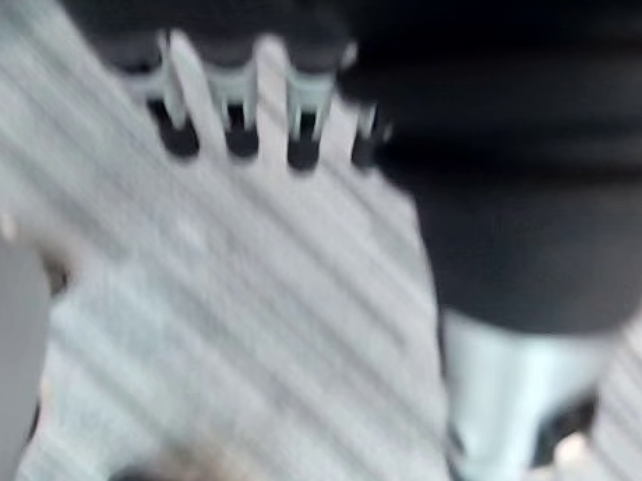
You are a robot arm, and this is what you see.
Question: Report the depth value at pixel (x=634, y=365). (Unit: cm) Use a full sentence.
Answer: Measured from the camera, pixel (x=634, y=365) is 74.0 cm away.

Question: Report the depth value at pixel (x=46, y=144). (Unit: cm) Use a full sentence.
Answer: Measured from the camera, pixel (x=46, y=144) is 56.2 cm away.

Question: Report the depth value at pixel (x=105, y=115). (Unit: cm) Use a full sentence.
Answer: Measured from the camera, pixel (x=105, y=115) is 59.1 cm away.

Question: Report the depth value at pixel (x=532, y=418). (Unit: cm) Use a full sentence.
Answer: Measured from the camera, pixel (x=532, y=418) is 10.7 cm away.

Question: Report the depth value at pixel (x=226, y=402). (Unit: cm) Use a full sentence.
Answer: Measured from the camera, pixel (x=226, y=402) is 55.4 cm away.

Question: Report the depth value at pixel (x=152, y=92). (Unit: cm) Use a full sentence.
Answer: Measured from the camera, pixel (x=152, y=92) is 12.9 cm away.

